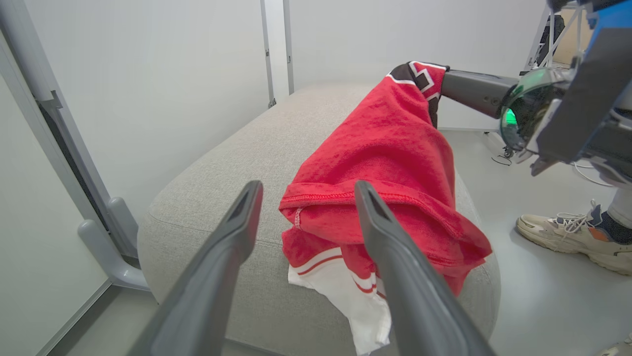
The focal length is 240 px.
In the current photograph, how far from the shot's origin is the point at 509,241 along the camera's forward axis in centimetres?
72.4

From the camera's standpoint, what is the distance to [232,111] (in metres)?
1.067

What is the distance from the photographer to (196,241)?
1.109ft

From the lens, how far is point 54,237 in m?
0.444

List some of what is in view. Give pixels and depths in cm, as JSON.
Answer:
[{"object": "cloth", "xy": [390, 163], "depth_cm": 18.3}]

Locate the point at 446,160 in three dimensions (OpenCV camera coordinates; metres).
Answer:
(0.104, -0.007, 0.189)

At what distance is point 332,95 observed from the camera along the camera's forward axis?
0.847m

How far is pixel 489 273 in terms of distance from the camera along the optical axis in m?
0.280

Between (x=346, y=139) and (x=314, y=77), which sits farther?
(x=314, y=77)

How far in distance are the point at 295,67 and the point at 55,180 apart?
1.221 metres

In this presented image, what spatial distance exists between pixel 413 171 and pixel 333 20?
1302mm

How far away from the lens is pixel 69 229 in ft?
1.553

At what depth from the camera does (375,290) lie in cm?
19.0

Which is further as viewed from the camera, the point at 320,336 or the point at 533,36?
the point at 533,36

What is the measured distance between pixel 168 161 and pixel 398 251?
0.818 m

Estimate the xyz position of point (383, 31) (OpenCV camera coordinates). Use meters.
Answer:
(0.348, -0.694, 1.208)

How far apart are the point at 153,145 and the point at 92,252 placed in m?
0.303

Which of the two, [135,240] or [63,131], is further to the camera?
[135,240]
